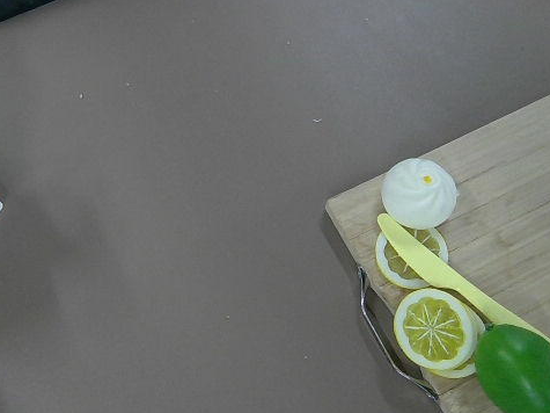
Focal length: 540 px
Depth ordering question: point (473,108) in front of point (364,292) relative to the camera?
A) No B) Yes
Answer:
A
i need the depth for point (45,147)
A) 273 millimeters B) 500 millimeters
Answer:
B
Between point (195,64) and point (473,108), how far is it?
A) 442 millimeters B) 271 millimeters
Answer:
B
Find the distance between point (276,63) and the camera.
A) 535 millimeters B) 1647 millimeters C) 939 millimeters D) 305 millimeters
Answer:
A
Check whether the distance from the camera to point (209,86) exceeds 300 millimeters.
A) Yes B) No
Answer:
A
